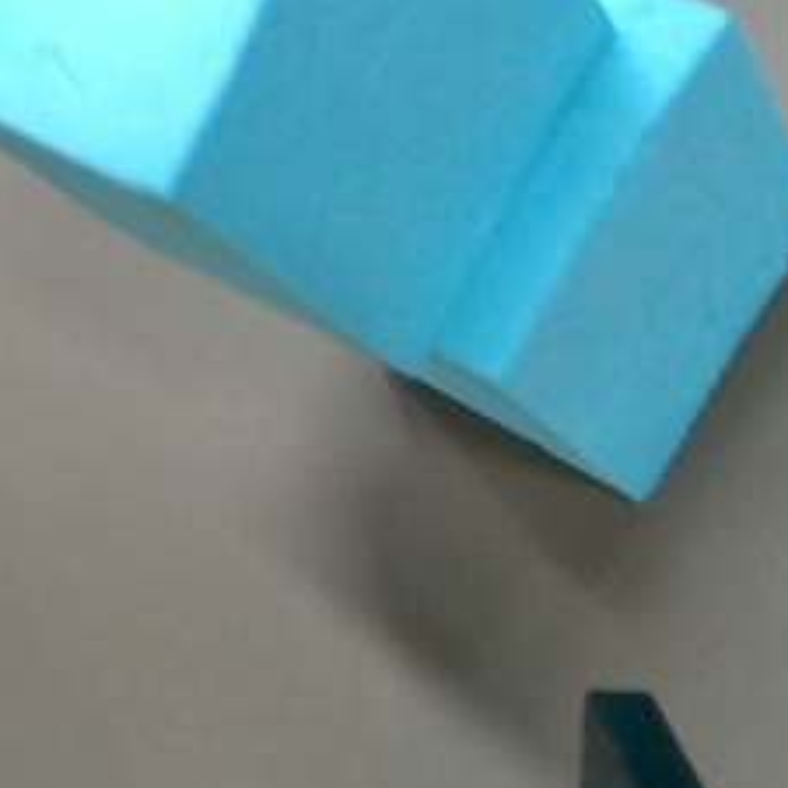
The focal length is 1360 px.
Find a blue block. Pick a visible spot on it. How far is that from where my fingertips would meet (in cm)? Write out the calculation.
Where the fingertips would meet: pixel (196, 719), depth ≈ 16.4 cm
Blue block: pixel (663, 218), depth ≈ 19.8 cm
Forward = object depth - fingertip depth = 19.8 - 16.4 = 3.4 cm
Right of the fingertips ≈ 6.6 cm
Down from the fingertips ≈ -6.1 cm
Total distance = √(forward² + right² + down²) = √(3.4² + 6.6² + (-6.1)²) = 9.6 cm
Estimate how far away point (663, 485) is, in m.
0.223
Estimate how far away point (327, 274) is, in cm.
16.8
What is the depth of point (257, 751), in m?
0.240
